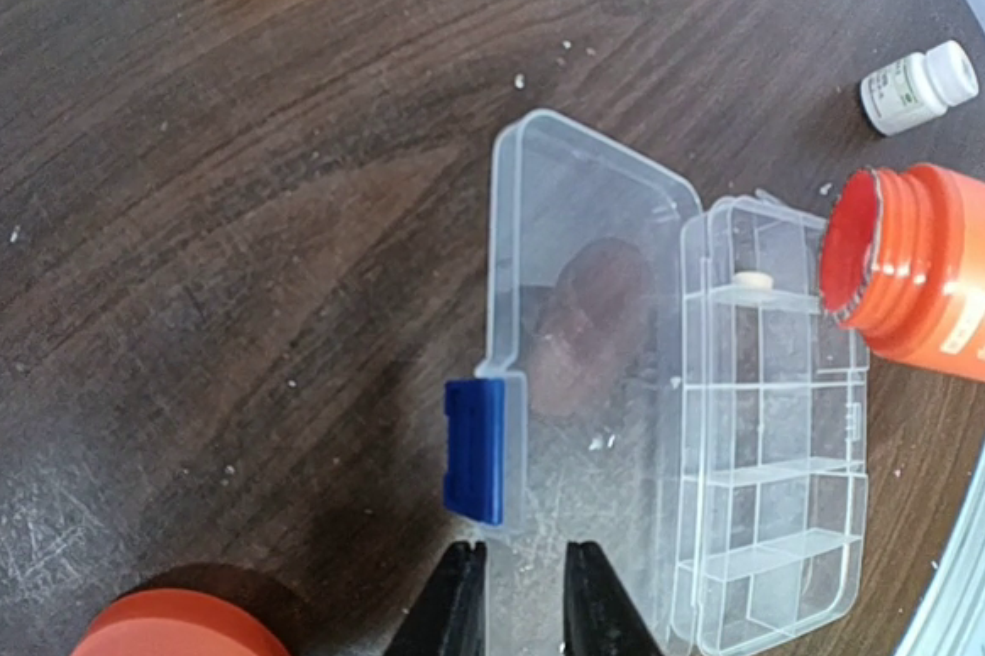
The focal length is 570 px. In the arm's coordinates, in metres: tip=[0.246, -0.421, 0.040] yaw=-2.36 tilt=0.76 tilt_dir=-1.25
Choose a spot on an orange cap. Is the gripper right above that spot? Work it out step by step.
Orange cap: at (183, 626)
Going straight down, the gripper lands at: (473, 534)
Gap right in the picture ≈ -0.061 m
Gap up in the picture ≈ -0.015 m
Picture right, in the arm's axes = (cos(yaw), sin(yaw)) = (cos(-2.36), sin(-2.36)) = (-0.710, -0.704)
Picture up, in the arm's axes = (-sin(yaw), cos(yaw)) = (0.704, -0.710)
Move = gap right × picture right + gap up × picture up = -0.061 × (-0.710, -0.704) + (-0.015) × (0.704, -0.710) = (0.033, 0.054) m
New position = tip + move = (0.246, -0.421) + (0.033, 0.054) = (0.279, -0.367) m
Length of the move = √(0.033² + 0.054²) = 0.063 m
Lined up (within 0.02 m)? 0.063 ≥ 0.02, so no
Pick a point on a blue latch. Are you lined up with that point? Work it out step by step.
Blue latch: at (478, 448)
Going straight down, the gripper lands at: (473, 534)
Gap right in the picture ≈ -0.010 m
Gap up in the picture ≈ 0.023 m
Picture right, in the arm's axes = (cos(yaw), sin(yaw)) = (cos(-2.36), sin(-2.36)) = (-0.710, -0.704)
Picture up, in the arm's axes = (-sin(yaw), cos(yaw)) = (0.704, -0.710)
Move = gap right × picture right + gap up × picture up = -0.010 × (-0.710, -0.704) + 0.023 × (0.704, -0.710) = (0.023, -0.009) m
New position = tip + move = (0.246, -0.421) + (0.023, -0.009) = (0.269, -0.430) m
Length of the move = √(0.023² + (-0.009)²) = 0.025 m
Lined up (within 0.02 m)? 0.025 ≥ 0.02, so no
